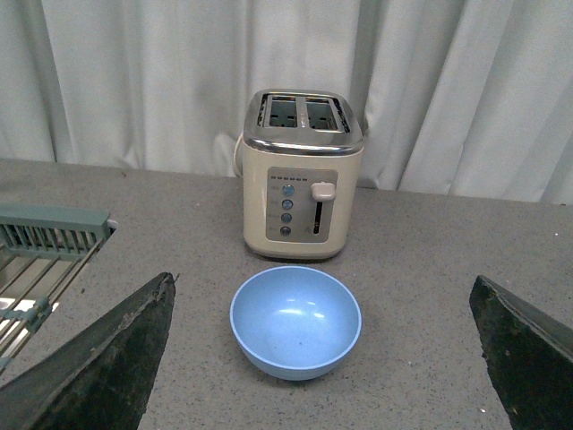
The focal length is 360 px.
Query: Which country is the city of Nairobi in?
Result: Kenya
Query: Calculate the distance from the dish rack seen at (45, 260) to the point at (536, 311). (Unit: centimeters) Number only.
Result: 68.5
Query: Camera-to-point at (105, 87) range? (Unit: centimeters) Number only.
Result: 64.6
Query: how far away is the point at (242, 253) from the camera in this shot
(Unit: centimeters) Number only.
Result: 53.3
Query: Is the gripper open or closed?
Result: The gripper is open, with its two dark jaws spread wide apart.
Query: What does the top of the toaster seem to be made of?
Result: It seems to be made of shiny metal.
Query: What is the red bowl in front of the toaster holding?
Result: The bowl is light blue rather than red, and it is empty.
Query: What distance is there between the point at (503, 255) and the point at (242, 253)? (Unit: centimeters) Number only.
Result: 41.3
